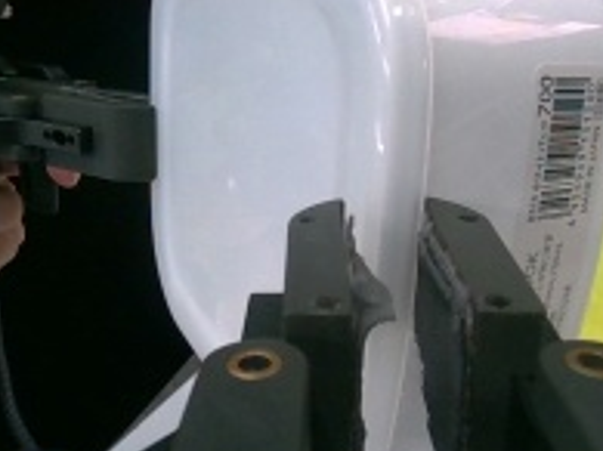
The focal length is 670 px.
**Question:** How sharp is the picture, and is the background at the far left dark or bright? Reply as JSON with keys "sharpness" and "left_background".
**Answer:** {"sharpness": "somewhat blurry", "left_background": "dark"}

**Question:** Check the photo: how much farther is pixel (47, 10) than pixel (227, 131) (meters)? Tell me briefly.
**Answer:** About 0.881m.

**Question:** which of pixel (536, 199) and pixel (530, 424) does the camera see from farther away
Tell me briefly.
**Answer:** Pixel (536, 199), it's more distant.

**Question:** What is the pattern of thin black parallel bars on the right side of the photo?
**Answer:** A barcode

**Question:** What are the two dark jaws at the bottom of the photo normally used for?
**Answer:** They are used to grip and hold objects by closing on them from both sides.

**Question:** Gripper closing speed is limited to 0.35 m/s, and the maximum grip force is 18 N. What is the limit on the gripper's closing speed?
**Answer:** 0.35 m/s

